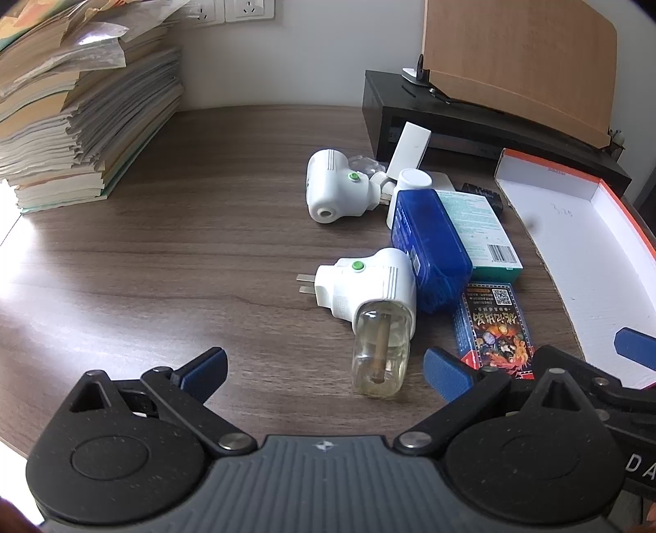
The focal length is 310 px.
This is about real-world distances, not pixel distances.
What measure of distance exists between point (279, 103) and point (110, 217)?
1.196 feet

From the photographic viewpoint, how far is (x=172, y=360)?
0.624 ft

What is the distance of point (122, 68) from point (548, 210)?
23.92 inches

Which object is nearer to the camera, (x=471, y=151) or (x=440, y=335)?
(x=440, y=335)

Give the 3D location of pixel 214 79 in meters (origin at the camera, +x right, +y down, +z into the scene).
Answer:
(-0.202, -0.364, 0.441)

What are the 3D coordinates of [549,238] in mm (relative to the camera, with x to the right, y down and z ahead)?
(264, -50, 288)

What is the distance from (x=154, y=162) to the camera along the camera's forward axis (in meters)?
0.35

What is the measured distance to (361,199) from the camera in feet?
0.85

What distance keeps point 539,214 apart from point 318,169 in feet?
0.94

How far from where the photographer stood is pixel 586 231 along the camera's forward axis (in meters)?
0.31

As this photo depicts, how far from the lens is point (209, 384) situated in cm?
11.5

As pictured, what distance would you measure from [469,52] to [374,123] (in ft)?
0.59

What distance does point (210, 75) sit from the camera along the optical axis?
0.43m

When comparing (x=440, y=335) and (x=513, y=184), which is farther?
(x=513, y=184)

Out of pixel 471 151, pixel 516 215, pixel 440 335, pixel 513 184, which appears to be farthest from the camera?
pixel 471 151

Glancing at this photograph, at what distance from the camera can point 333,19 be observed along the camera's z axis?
14.32 inches

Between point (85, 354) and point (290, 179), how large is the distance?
268 millimetres

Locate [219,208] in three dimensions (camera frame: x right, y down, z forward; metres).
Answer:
(-0.107, -0.072, 0.290)

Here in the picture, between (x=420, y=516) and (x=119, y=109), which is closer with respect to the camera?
(x=420, y=516)

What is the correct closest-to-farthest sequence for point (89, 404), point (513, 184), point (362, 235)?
point (89, 404), point (362, 235), point (513, 184)

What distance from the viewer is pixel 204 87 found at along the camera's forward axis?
44.9 centimetres

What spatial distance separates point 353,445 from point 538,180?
453 mm

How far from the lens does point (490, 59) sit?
0.29 m
